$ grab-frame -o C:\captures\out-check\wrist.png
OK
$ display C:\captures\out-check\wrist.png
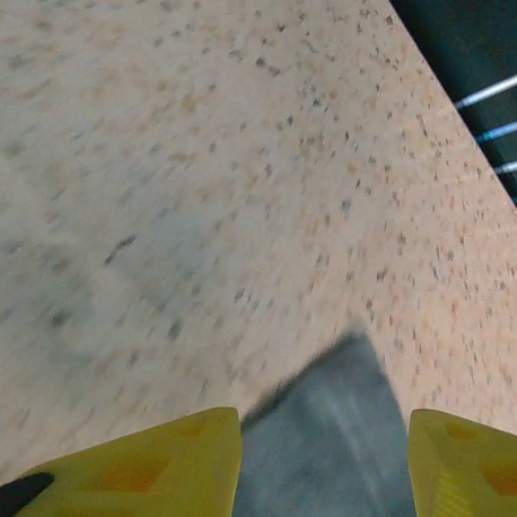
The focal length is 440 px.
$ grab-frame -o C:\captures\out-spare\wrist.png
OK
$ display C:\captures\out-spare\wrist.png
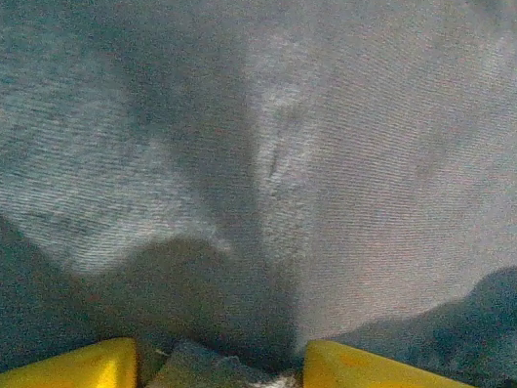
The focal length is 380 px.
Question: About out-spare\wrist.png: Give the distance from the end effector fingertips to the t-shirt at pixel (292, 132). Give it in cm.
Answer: 6.0

